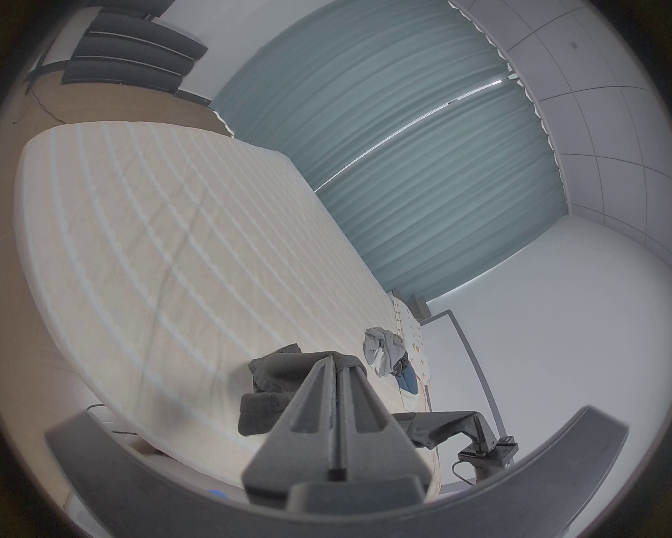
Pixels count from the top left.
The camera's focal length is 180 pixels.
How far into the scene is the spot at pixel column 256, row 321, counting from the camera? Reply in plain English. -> The camera is 0.375 metres from the spot at pixel column 256, row 321.
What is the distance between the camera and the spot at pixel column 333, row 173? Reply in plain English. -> Depth: 1.528 metres.
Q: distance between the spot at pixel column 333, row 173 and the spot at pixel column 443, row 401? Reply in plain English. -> ~2.025 metres
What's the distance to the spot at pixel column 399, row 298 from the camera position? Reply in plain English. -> Its depth is about 1.924 metres.
